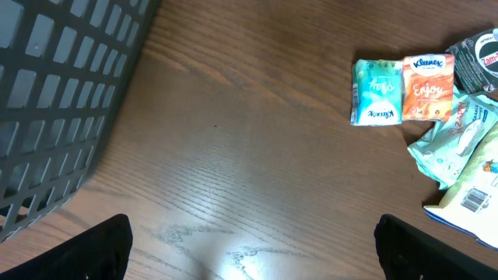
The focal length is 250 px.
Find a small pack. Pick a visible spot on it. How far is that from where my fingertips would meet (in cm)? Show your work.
Where the fingertips would meet: at (248, 230), depth ≈ 9.5 cm
Small pack: at (377, 85), depth ≈ 28.3 cm
Forward = object depth - fingertip depth = 28.3 - 9.5 = 18.8 cm
Right of the fingertips ≈ 14.4 cm
Down from the fingertips ≈ -9.5 cm
Straight-line distance = √(forward² + right² + down²) = √(18.8² + 14.4² + (-9.5)²) = 25.5 cm
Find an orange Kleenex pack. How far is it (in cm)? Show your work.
Pixel: (428, 68)
Edge pixels: (426, 119), (428, 55)
Span in the image = √((428 - 426)² + (119 - 55)²) = 64 px
True span ≈ 7.2 cm
Distance = focal length · true span / span in the image = 250 · 7.2 / 64 = 28.1 cm
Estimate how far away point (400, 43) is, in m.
0.308
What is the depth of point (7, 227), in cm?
20.0
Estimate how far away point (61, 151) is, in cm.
23.1
